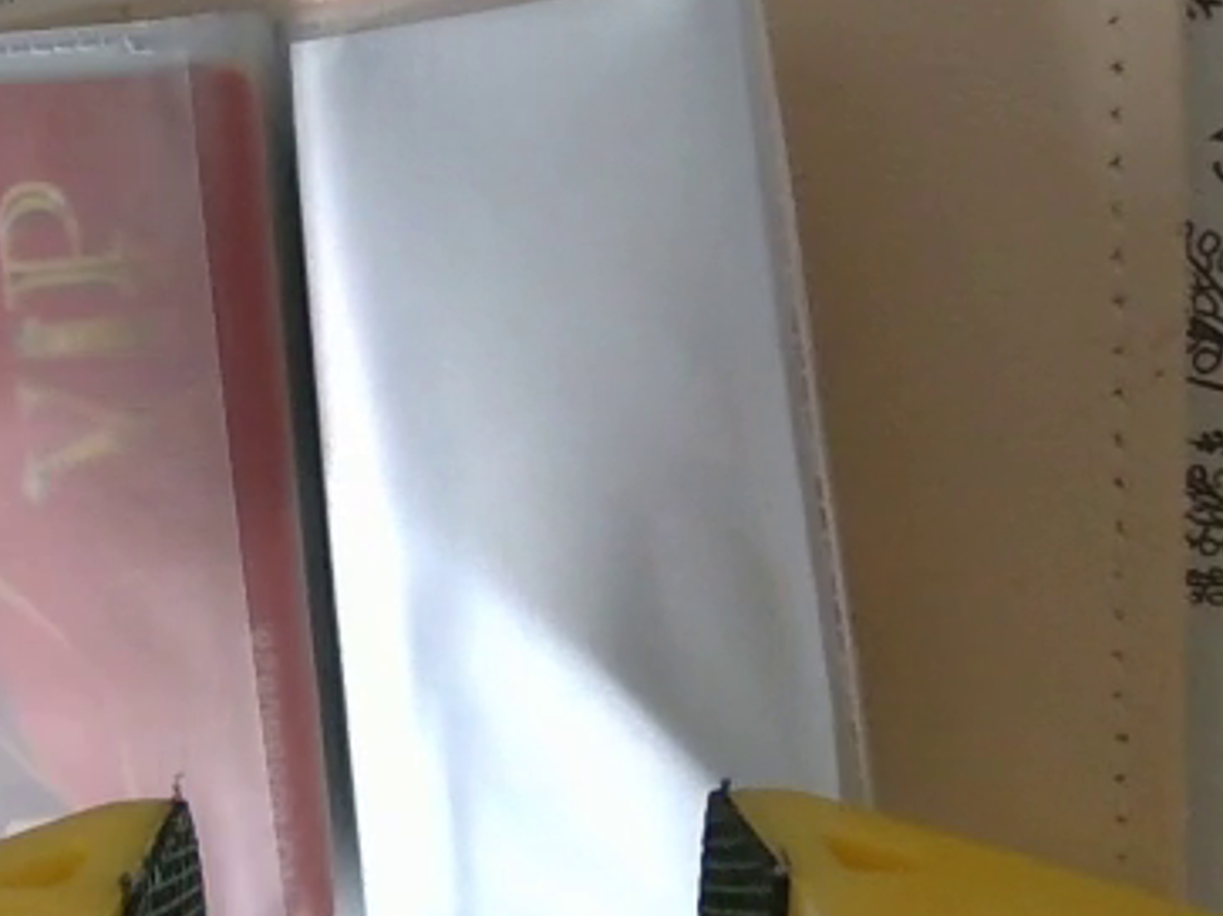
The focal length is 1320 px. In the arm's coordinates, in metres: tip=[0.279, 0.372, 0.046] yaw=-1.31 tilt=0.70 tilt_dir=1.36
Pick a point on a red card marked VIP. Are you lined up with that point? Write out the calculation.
Red card marked VIP: at (25, 456)
Going straight down, the gripper lands at: (567, 772)
Gap right in the image: about -0.046 m
Gap up in the image: about 0.024 m
Image right, in the arm's axes = (cos(yaw), sin(yaw)) = (cos(-1.31), sin(-1.31)) = (0.258, -0.966)
Image up, in the arm's axes = (-sin(yaw), cos(yaw)) = (0.966, 0.258)
Move = gap right * image right + gap up * image up = -0.046 * (0.258, -0.966) + 0.024 * (0.966, 0.258) = (0.011, 0.051) m
Goal = tip + move = (0.279, 0.372) + (0.011, 0.051) = (0.290, 0.423) m
Length of the move = sqrt(0.011^2 + 0.051^2) = 0.052 m
Lined up (within 0.02 m)? 0.052 >= 0.02, so no
